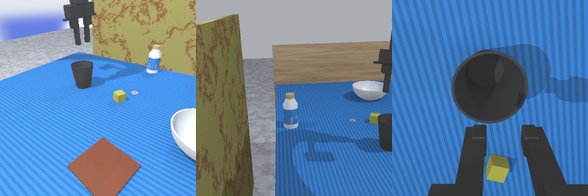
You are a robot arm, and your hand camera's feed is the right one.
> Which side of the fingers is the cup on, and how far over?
left: 1.0 cm
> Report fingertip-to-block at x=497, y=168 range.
19.9 cm
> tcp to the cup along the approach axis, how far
15.6 cm
